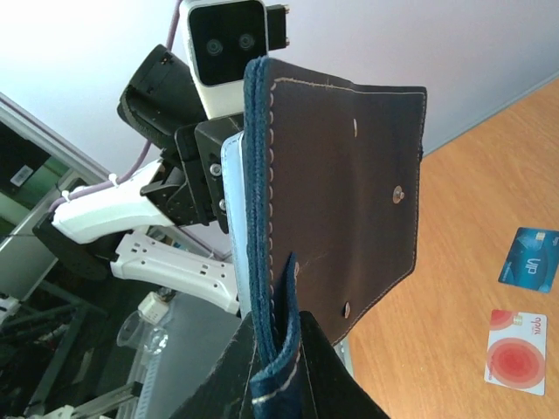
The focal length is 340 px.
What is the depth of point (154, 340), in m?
0.855
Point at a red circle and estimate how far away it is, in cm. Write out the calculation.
Position in the image: (515, 361)
Endpoints: (516, 338), (516, 388)
Size in the image = 388 - 338 = 50 px
Physical size ≈ 5.2 cm
Depth = focal length * physical size / size in the image = 340 * 5.2 / 50 = 35.4 cm
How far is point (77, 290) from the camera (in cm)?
350.2
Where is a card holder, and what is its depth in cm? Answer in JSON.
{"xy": [360, 243], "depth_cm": 13.0}
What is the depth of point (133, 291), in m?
3.377
